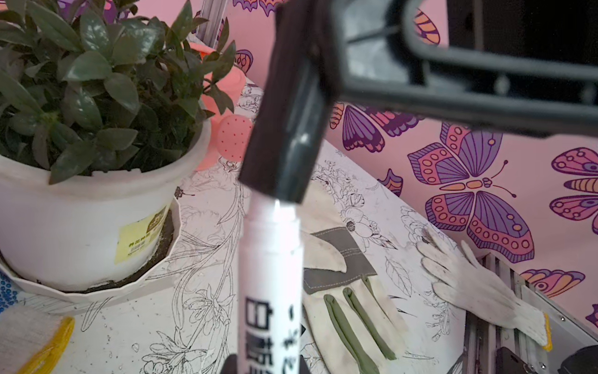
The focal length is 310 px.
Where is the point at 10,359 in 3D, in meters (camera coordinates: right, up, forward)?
(-0.192, -0.108, 0.183)

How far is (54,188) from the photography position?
14.3 centimetres

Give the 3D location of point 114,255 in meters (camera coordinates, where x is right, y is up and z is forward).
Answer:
(-0.142, -0.049, 0.223)

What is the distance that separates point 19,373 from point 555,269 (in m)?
0.745

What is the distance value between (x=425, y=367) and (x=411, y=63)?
0.401 m

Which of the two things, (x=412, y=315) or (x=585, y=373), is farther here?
(x=412, y=315)

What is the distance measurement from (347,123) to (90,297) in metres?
0.538

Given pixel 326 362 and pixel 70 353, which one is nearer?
pixel 70 353

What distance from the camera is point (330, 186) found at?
0.530 m

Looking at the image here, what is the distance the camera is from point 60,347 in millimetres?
204

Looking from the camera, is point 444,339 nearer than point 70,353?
No

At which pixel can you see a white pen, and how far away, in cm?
[270, 301], 6.0 cm

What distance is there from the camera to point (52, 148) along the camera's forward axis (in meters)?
0.152

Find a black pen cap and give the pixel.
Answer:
[288, 156]

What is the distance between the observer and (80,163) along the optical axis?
14.6 cm

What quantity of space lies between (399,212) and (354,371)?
0.314m

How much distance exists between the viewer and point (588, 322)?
23.70 inches

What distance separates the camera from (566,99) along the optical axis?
0.062 meters

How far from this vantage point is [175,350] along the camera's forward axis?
0.818 ft
